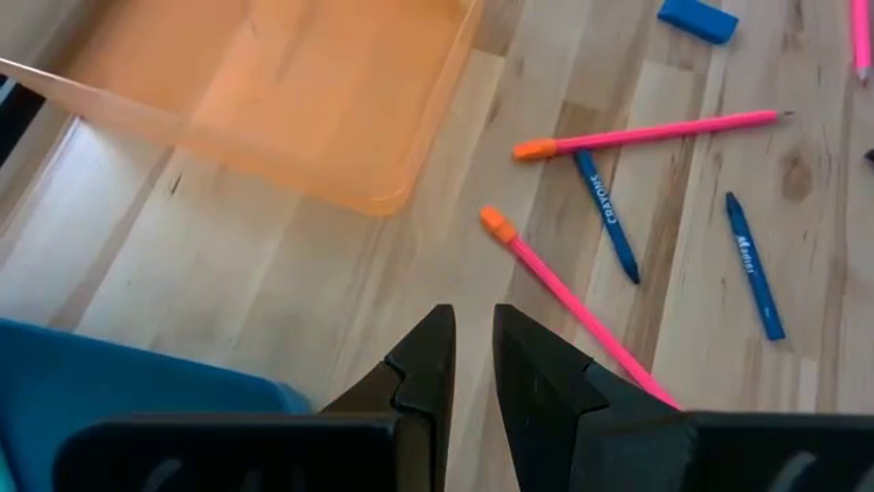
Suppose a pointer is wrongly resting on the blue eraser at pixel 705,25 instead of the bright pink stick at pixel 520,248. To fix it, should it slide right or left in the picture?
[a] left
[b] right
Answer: [a]
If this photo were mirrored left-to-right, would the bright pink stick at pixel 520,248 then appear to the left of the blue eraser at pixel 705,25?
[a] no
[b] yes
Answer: [a]
